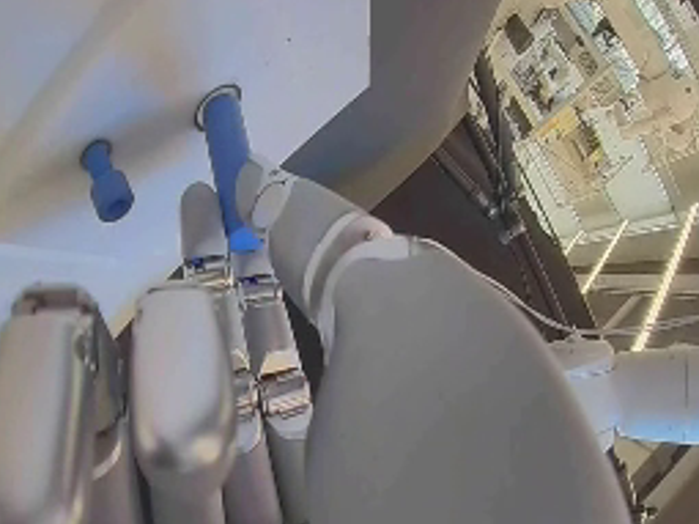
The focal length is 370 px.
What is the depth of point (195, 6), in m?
0.097
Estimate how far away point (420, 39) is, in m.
0.238
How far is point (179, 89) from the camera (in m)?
0.120
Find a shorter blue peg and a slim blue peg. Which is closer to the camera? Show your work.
Shorter blue peg: at (108, 176), depth ≈ 10.4 cm
Slim blue peg: at (223, 160), depth ≈ 13.1 cm
Depths: 10.4 < 13.1
Closer to the camera: shorter blue peg
